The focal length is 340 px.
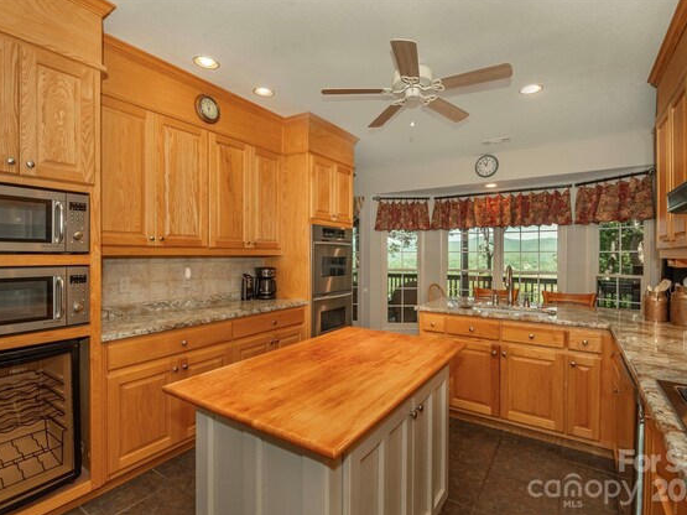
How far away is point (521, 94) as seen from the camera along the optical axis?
2603 millimetres

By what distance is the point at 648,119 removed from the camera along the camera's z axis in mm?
3036

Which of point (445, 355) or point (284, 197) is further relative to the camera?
point (284, 197)

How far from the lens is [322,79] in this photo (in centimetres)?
250

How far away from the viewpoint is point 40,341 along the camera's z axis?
67.2 inches

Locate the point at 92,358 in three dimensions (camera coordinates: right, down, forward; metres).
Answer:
(-1.36, 0.55, 1.89)

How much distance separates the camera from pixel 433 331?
298 cm

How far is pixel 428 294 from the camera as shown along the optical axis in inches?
193

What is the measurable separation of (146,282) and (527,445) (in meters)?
3.18

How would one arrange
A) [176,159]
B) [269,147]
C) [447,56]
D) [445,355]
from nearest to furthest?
[445,355], [447,56], [176,159], [269,147]

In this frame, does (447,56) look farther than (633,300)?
No

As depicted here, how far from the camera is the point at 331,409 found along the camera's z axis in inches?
44.5

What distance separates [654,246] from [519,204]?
137cm

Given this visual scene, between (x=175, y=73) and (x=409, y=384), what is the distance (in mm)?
2600

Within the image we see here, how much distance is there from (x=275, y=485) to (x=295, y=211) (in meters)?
2.58

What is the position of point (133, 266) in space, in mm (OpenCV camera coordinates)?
(-1627, 72, 2696)

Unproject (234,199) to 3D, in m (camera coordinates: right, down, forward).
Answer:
(-0.94, -0.50, 3.00)

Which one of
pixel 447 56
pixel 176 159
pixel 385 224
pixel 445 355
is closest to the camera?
pixel 445 355

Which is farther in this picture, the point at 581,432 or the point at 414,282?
the point at 414,282

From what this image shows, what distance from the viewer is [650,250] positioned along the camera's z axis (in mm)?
3541

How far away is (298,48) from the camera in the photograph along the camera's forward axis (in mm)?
2108

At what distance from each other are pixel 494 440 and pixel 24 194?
330 centimetres

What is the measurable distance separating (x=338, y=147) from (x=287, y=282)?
5.01 ft
